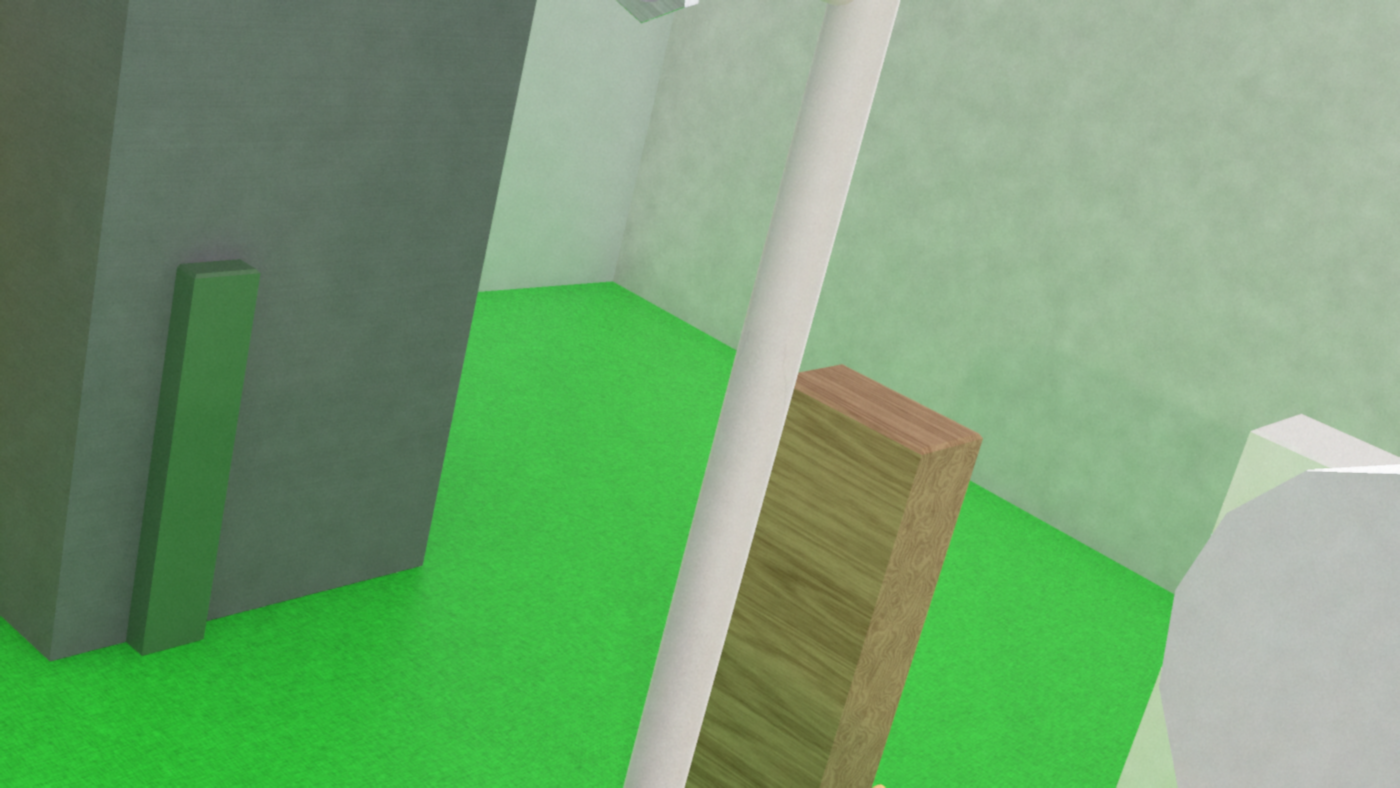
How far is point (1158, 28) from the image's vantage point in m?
3.025

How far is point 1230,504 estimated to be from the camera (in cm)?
185.9

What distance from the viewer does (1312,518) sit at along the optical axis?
14.44 inches

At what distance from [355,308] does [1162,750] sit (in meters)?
1.113

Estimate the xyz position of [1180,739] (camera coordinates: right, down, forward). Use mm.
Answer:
(107, 77, 396)

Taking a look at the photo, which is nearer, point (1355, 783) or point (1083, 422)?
point (1355, 783)

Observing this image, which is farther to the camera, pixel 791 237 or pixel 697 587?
pixel 697 587

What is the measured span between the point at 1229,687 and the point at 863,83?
0.198m

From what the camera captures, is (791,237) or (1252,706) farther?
(1252,706)

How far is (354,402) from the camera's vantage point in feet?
7.616

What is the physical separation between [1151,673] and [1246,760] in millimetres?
2518

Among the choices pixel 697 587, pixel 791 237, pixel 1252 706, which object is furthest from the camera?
pixel 1252 706

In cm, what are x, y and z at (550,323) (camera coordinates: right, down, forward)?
(-30.8, -14.5, 365.1)

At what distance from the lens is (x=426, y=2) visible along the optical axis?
213.6cm

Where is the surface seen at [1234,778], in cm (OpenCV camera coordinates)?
(11.6, 8.3, 38.4)

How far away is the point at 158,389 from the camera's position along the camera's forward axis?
207.5cm

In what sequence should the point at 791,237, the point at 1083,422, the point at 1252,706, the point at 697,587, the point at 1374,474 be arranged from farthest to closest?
the point at 1083,422 → the point at 1252,706 → the point at 1374,474 → the point at 697,587 → the point at 791,237

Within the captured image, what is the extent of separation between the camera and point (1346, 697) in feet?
1.183

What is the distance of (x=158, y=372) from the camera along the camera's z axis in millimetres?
2065

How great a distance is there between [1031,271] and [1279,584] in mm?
2927

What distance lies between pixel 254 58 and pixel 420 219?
14.02 inches

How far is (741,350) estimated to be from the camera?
0.262 m

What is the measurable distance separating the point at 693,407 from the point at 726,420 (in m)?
3.137
